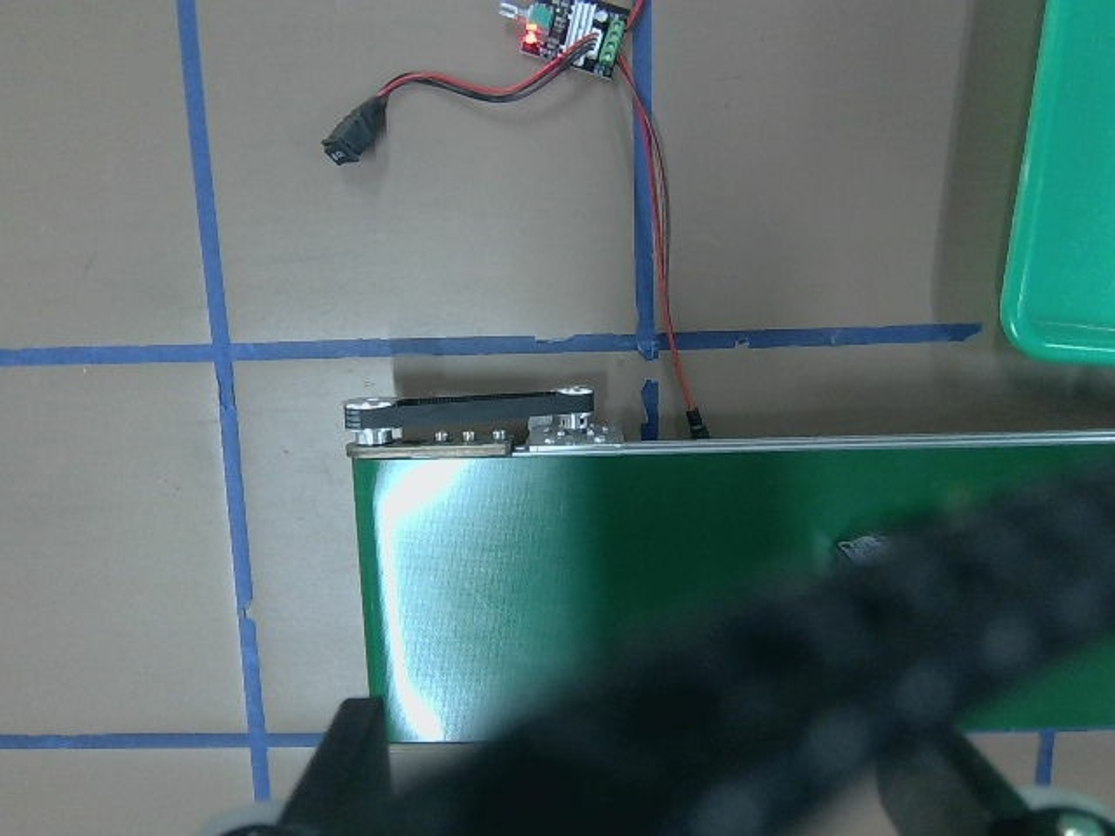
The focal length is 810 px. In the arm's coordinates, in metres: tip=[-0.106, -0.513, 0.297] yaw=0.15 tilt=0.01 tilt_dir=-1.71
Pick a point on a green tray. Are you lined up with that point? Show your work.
Green tray: pixel (1058, 288)
Going straight down, the gripper lands at: (625, 710)
Offset right in the image ~ 0.257 m
Offset up in the image ~ 0.089 m
Image right, in the arm's axes = (cos(yaw), sin(yaw)) = (cos(0.15), sin(0.15)) = (0.989, 0.149)
Image up, in the arm's axes = (-sin(yaw), cos(yaw)) = (-0.149, 0.989)
Move = offset right * image right + offset up * image up = 0.257 * (0.989, 0.149) + 0.089 * (-0.149, 0.989) = (0.241, 0.126) m
Target = tip + move = (-0.106, -0.513) + (0.241, 0.126) = (0.135, -0.387) m
Length of the move = sqrt(0.241**2 + 0.126**2) = 0.272 m
Lined up (within 0.02 m)? 0.272 >= 0.02, so no
